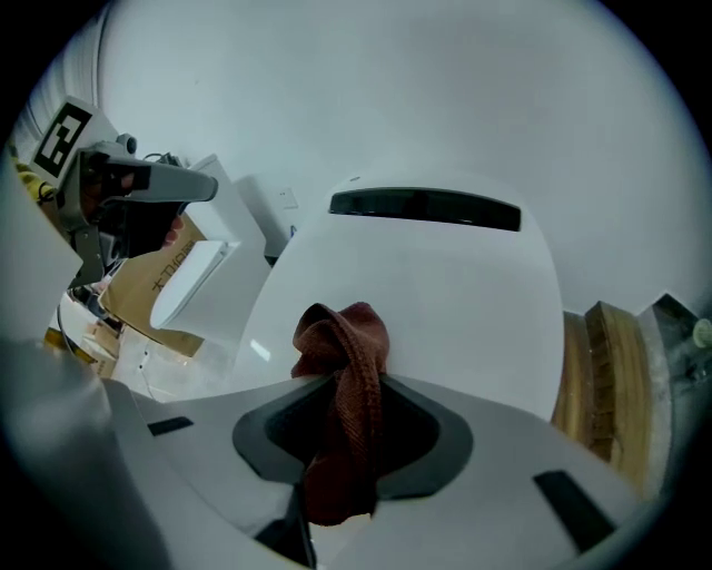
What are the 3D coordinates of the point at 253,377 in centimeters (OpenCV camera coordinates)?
(-12.3, 10.7, 17.0)

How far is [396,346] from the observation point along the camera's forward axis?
0.149 metres

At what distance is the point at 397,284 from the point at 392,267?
0.022 metres

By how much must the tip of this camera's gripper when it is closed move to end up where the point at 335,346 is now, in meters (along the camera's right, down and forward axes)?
(-0.006, -0.016, -0.001)

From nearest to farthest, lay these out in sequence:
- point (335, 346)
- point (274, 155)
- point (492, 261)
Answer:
point (335, 346) < point (492, 261) < point (274, 155)

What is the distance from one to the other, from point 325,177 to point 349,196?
0.295 metres

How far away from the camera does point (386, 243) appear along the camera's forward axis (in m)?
0.206

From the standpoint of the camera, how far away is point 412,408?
6.5 cm

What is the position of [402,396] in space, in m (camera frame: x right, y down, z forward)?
(0.023, 0.053, 0.073)

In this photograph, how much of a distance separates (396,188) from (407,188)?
1.6 cm

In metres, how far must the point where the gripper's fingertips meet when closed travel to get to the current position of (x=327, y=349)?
0.018

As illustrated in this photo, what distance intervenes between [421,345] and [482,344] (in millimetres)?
57

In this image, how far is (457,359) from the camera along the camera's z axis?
12.9 cm

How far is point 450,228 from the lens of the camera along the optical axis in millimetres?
189

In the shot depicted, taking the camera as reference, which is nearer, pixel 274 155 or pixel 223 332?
pixel 274 155

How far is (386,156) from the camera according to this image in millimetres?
349

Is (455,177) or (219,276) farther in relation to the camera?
(219,276)

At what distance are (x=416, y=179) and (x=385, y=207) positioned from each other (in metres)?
0.075

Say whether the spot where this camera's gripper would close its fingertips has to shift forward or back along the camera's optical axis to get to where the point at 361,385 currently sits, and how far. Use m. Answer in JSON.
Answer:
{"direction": "back", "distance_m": 0.020}

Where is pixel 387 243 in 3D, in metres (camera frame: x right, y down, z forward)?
(0.040, -0.058, 0.205)

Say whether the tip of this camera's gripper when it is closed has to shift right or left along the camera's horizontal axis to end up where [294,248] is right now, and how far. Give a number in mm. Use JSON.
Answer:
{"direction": "left", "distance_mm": 91}

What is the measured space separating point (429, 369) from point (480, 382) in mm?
47

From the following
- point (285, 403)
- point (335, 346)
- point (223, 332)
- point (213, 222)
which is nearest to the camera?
point (285, 403)

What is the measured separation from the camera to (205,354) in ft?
2.542

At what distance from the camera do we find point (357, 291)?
0.614 ft

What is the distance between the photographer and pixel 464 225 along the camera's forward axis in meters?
0.185

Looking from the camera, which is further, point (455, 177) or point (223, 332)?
point (223, 332)
